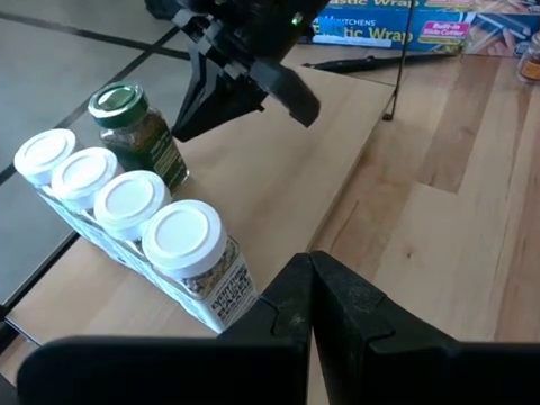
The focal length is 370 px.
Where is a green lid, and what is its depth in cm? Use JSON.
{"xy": [118, 101], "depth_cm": 27.9}
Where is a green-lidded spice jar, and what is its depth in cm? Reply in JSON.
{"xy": [136, 135], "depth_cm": 29.0}
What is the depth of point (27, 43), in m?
2.481
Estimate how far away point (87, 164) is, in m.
0.239
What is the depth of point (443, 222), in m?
0.353
